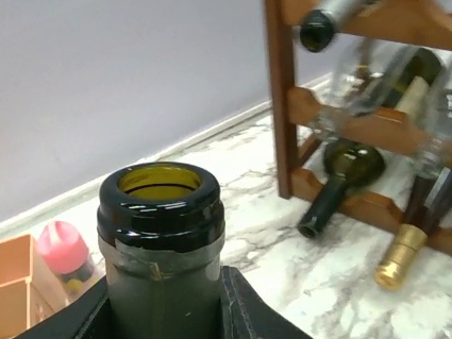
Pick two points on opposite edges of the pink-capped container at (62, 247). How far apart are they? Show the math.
Actual size ≈ 4.0 cm
Opposite edges: (50, 268), (87, 244)
Apparent size = sqrt((87 - 50)^2 + (268 - 244)^2) = 44 px
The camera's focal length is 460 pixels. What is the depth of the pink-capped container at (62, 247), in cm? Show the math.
Depth = focal length * actual size / apparent size = 460 * 4.0 / 44 = 41.8 cm
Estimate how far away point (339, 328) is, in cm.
44.9
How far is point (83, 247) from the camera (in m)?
0.442
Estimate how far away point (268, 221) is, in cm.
55.7
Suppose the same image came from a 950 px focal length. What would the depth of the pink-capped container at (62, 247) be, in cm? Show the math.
Depth = focal length * actual size / apparent size = 950 * 4.0 / 44 = 86.4 cm
